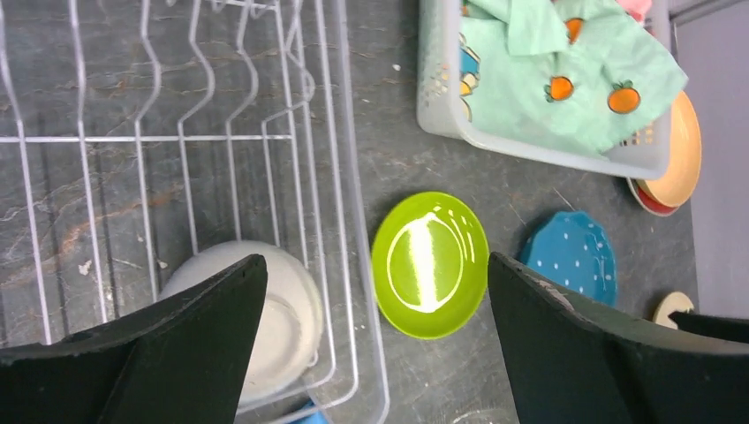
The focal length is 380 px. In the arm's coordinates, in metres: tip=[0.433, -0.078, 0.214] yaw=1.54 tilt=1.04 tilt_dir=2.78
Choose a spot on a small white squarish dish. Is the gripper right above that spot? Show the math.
Small white squarish dish: at (290, 330)
Spot straight below the gripper: (282, 253)
Gap right in the picture: about -0.002 m
Gap up in the picture: about -0.049 m
Picture right, in the arm's axes = (cos(yaw), sin(yaw)) = (cos(1.54), sin(1.54)) = (0.031, 1.000)
Picture up, in the arm's axes = (-sin(yaw), cos(yaw)) = (-1.000, 0.031)
Move = gap right * picture right + gap up * picture up = -0.002 * (0.031, 1.000) + (-0.049) * (-1.000, 0.031) = (0.049, -0.004) m
Goal = tip + move = (0.433, -0.078) + (0.049, -0.004) = (0.482, -0.082) m
Distance to move = sqrt(0.049^2 + (-0.004)^2) = 0.049 m
Lined up (within 0.02 m)? 0.049 >= 0.02, so no
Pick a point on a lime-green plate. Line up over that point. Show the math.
Lime-green plate: at (430, 249)
Spot straight below the gripper: (282, 253)
Gap right in the picture: about 0.172 m
Gap up in the picture: about -0.001 m
Picture right, in the arm's axes = (cos(yaw), sin(yaw)) = (cos(1.54), sin(1.54)) = (0.031, 1.000)
Picture up, in the arm's axes = (-sin(yaw), cos(yaw)) = (-1.000, 0.031)
Move = gap right * picture right + gap up * picture up = 0.172 * (0.031, 1.000) + (-0.001) * (-1.000, 0.031) = (0.006, 0.172) m
Goal = tip + move = (0.433, -0.078) + (0.006, 0.172) = (0.439, 0.094) m
Distance to move = sqrt(0.006^2 + 0.172^2) = 0.172 m
Already lined up (within 0.02 m)? 0.172 >= 0.02, so no
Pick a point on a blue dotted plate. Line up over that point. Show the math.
Blue dotted plate: at (568, 252)
Spot straight below the gripper: (282, 253)
Gap right in the picture: about 0.398 m
Gap up in the picture: about -0.009 m
Picture right, in the arm's axes = (cos(yaw), sin(yaw)) = (cos(1.54), sin(1.54)) = (0.031, 1.000)
Picture up, in the arm's axes = (-sin(yaw), cos(yaw)) = (-1.000, 0.031)
Move = gap right * picture right + gap up * picture up = 0.398 * (0.031, 1.000) + (-0.009) * (-1.000, 0.031) = (0.021, 0.398) m
Goal = tip + move = (0.433, -0.078) + (0.021, 0.398) = (0.454, 0.320) m
Distance to move = sqrt(0.021^2 + 0.398^2) = 0.399 m
Already lined up (within 0.02 m)? 0.399 >= 0.02, so no
